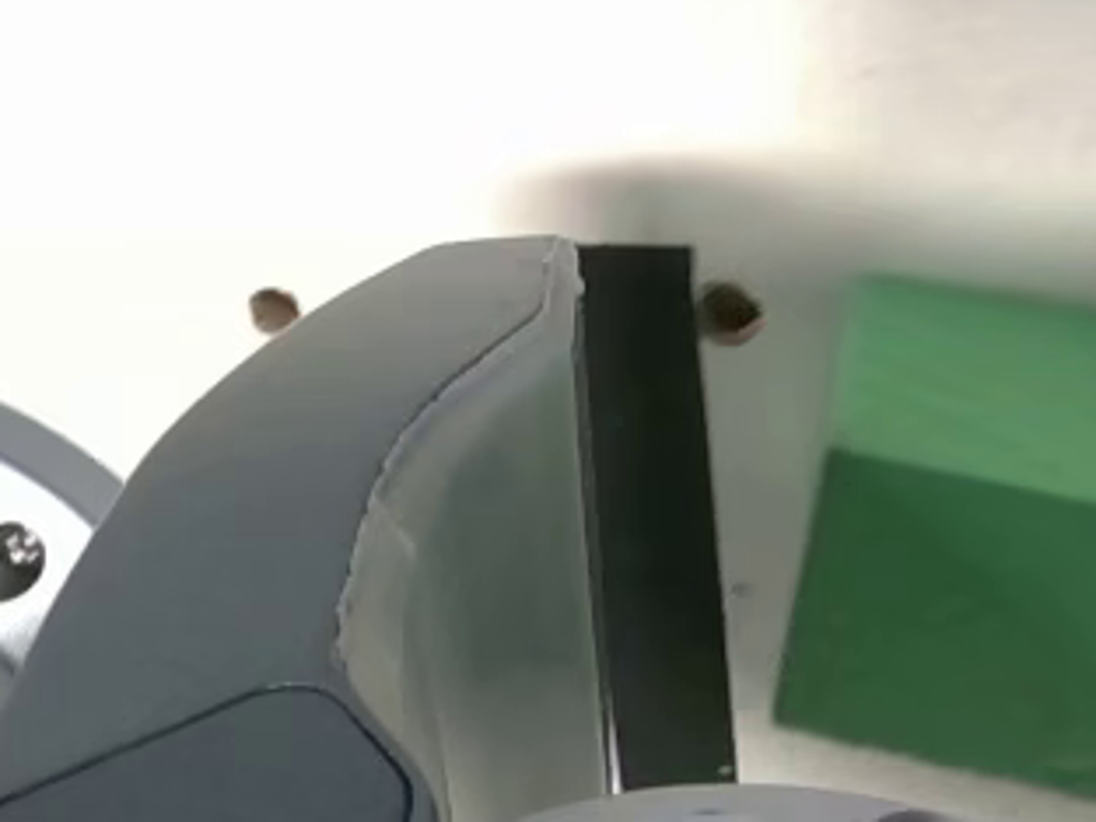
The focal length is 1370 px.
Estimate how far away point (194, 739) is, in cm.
7.2
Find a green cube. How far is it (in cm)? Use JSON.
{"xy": [1006, 536], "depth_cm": 13.6}
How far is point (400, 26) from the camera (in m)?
0.168
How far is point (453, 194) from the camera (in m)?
0.178
